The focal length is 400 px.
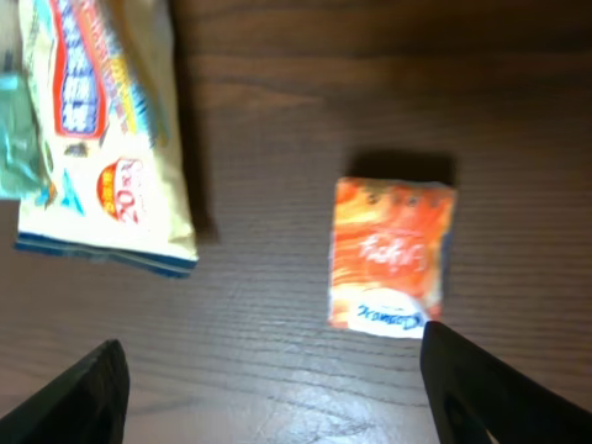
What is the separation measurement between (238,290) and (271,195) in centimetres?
6.0

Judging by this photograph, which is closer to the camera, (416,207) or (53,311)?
(416,207)

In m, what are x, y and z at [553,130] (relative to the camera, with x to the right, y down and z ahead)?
(0.120, -0.043, 0.196)

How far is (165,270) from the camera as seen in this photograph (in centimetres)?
21.3

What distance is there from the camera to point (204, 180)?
0.758ft

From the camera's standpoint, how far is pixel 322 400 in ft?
0.764

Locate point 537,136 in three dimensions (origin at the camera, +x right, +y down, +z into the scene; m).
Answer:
(0.113, -0.041, 0.198)

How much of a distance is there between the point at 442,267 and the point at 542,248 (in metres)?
0.058

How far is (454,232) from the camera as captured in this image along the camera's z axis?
0.209 meters

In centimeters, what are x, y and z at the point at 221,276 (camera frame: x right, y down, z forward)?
(-4.5, 3.3, 23.6)

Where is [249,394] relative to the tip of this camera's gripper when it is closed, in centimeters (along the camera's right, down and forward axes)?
(-2.0, 7.0, 14.6)

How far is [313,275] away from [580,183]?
135 millimetres

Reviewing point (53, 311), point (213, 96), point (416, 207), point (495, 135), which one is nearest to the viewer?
point (416, 207)

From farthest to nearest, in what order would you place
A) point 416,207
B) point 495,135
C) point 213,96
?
point 213,96 > point 495,135 > point 416,207

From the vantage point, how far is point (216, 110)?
22.5 cm

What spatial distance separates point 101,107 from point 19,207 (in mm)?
119

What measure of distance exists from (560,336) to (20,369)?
341 millimetres

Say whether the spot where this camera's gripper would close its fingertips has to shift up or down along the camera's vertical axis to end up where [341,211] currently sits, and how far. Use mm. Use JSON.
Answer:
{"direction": "up", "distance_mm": 39}

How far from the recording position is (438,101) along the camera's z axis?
8.02 inches

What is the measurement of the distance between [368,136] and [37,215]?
0.682 ft

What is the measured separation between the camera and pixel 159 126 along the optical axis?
7.58 inches

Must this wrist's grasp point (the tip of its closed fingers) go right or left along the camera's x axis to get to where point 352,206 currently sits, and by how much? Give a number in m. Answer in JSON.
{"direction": "right", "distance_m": 0.034}

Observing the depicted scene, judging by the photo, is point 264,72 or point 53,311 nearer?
point 264,72

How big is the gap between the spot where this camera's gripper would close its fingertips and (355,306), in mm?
102

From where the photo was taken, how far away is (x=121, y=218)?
20.6 centimetres

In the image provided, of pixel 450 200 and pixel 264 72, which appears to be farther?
pixel 264 72

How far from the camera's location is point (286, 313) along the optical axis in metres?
0.231
